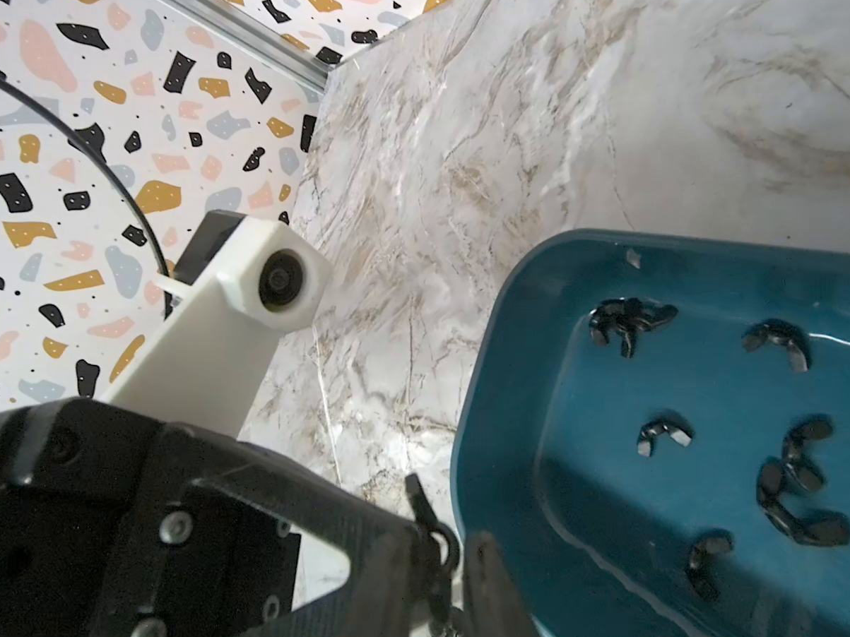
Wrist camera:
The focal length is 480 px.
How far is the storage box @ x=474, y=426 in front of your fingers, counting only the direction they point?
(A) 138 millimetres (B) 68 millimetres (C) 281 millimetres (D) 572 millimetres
A
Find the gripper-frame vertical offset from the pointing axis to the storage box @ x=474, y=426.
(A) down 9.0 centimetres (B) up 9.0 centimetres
A
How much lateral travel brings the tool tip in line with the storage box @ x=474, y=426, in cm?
Right 1.9 centimetres
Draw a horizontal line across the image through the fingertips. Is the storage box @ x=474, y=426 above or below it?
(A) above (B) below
A
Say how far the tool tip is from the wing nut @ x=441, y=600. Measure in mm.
8 millimetres
